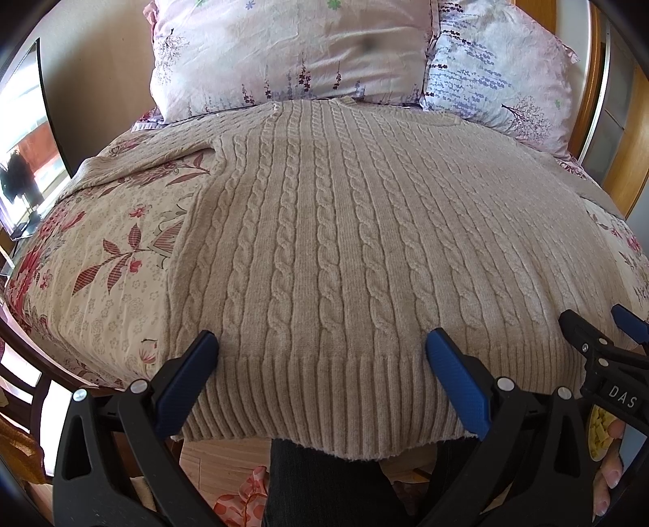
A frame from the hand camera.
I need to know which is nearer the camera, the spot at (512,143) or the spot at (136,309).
spot at (136,309)
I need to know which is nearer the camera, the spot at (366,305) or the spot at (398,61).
spot at (366,305)
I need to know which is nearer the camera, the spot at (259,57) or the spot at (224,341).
spot at (224,341)
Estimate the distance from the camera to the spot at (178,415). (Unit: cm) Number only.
6.3
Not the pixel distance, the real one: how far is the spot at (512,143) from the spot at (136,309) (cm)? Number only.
54.3
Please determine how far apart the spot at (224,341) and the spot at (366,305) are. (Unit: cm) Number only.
7.2
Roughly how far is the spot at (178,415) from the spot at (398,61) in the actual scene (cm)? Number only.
51.9
